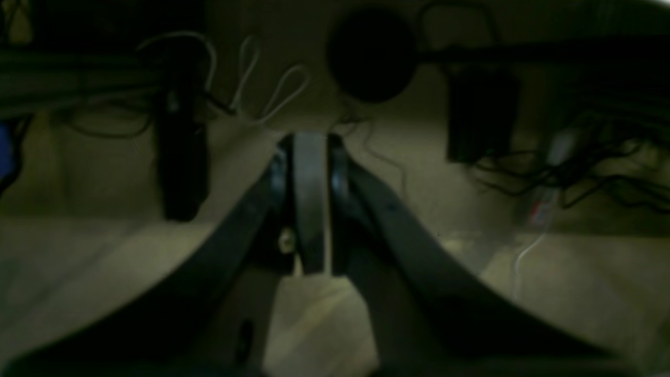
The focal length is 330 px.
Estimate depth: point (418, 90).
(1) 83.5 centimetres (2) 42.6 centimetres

(1)

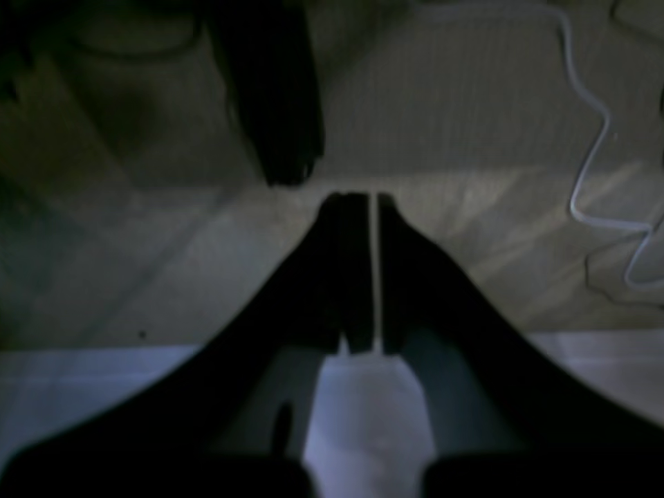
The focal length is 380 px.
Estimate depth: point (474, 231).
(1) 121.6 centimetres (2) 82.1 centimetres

(2)

